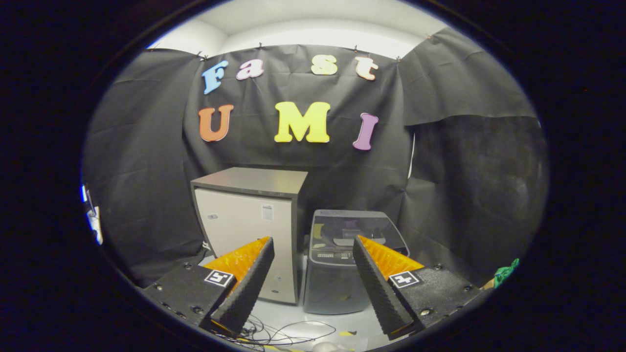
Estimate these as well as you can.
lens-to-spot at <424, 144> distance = 86.4cm
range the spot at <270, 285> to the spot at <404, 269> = 73.5cm
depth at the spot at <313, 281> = 46.9cm
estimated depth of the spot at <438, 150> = 73.8cm
